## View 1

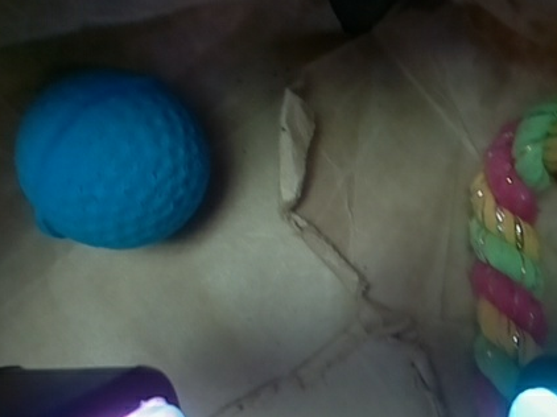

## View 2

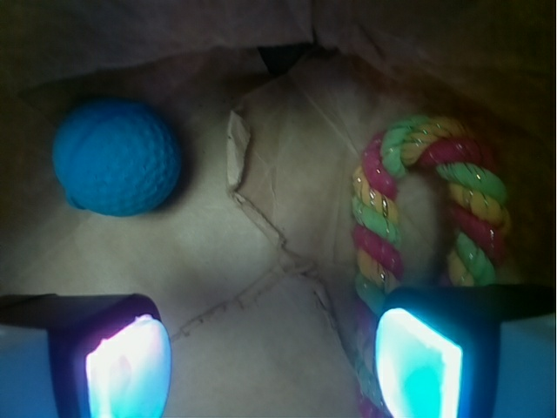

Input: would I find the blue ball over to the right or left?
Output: left
